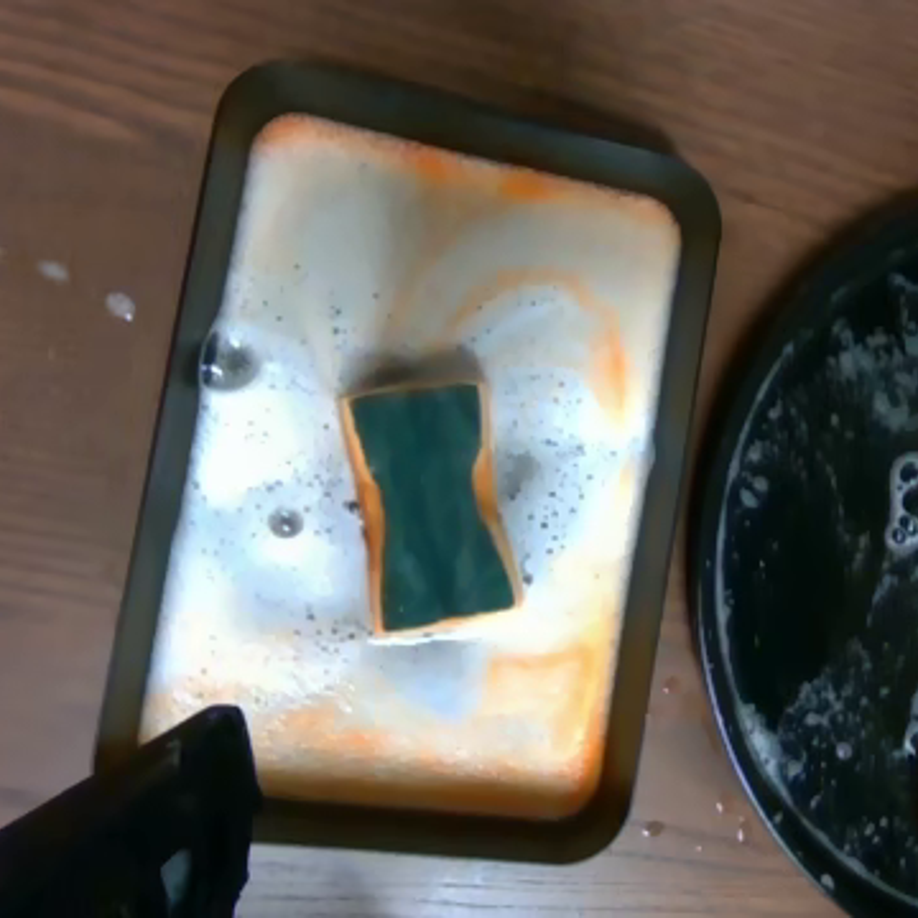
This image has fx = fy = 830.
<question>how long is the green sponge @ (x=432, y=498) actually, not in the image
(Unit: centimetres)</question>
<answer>8.8 centimetres</answer>
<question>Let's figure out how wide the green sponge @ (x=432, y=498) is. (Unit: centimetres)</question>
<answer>4.6 centimetres</answer>
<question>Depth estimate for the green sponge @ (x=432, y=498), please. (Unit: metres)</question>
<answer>0.303 metres</answer>
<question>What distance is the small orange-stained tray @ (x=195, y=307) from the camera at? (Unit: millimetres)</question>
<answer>306 millimetres</answer>
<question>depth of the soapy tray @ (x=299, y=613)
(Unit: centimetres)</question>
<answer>31.3 centimetres</answer>
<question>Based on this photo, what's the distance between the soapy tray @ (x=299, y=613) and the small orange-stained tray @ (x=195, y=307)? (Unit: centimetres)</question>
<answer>12.0 centimetres</answer>
